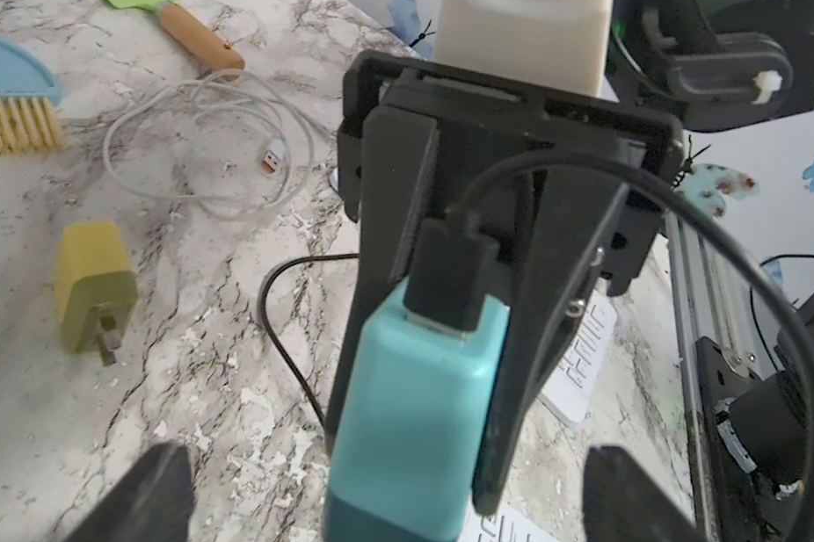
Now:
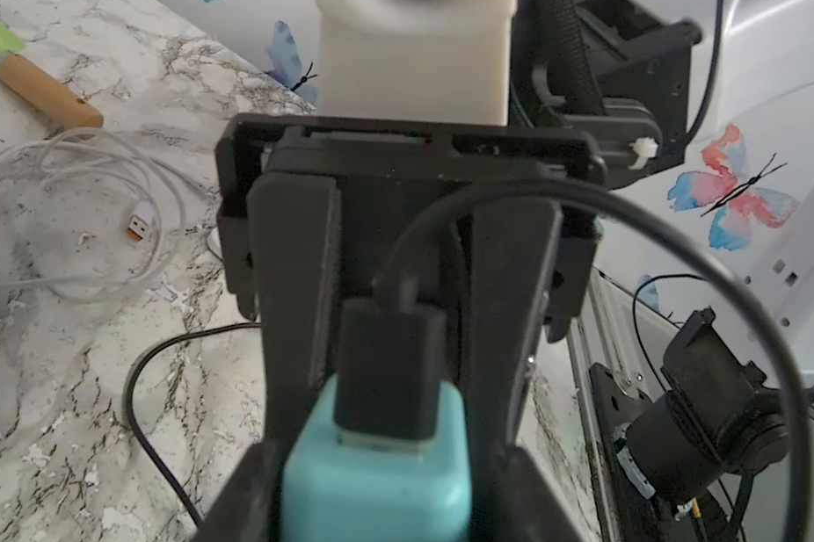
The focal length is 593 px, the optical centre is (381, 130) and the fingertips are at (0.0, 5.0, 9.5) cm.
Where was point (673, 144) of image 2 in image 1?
[805, 81]
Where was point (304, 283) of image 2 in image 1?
[398, 200]
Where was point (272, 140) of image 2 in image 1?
[391, 76]
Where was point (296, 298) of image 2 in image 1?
[390, 210]
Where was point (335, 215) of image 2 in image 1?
[432, 150]
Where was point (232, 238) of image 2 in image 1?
[348, 158]
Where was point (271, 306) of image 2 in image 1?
[370, 212]
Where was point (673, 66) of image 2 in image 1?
out of view
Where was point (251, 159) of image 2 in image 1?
[371, 91]
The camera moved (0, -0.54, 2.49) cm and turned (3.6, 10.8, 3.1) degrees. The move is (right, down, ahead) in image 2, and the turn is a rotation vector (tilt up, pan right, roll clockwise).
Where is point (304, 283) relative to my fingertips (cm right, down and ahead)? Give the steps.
Match in image 1: (398, 200)
Lens distortion: small, but non-square pixels can throw off triangulation
Depth ≈ 11.6 cm
Right of the camera ≈ -1.5 cm
Down from the camera ≈ 2.8 cm
From the fingertips = (right, down, depth) - fingertips = (-1.5, 2.8, 11.6) - (0.0, 5.0, 9.5) = (-1.5, -2.2, 2.1) cm
Would closing now pinch that exact spot? no
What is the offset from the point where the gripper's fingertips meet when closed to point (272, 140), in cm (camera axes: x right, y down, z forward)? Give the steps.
Match in image 1: (391, 76)
Lens distortion: small, but non-square pixels can throw off triangulation
Depth ≈ 15.0 cm
Right of the camera = (x - centre x) · depth / focal length = (272 - 381) · 15.0 / 593 = -2.8 cm
Down from the camera = (y - centre y) · depth / focal length = (140 - 130) · 15.0 / 593 = 0.3 cm
From the fingertips = (right, down, depth) - fingertips = (-2.8, 0.3, 15.0) - (0.0, 5.0, 9.5) = (-2.8, -4.7, 5.5) cm
Would closing now pinch that exact spot? no
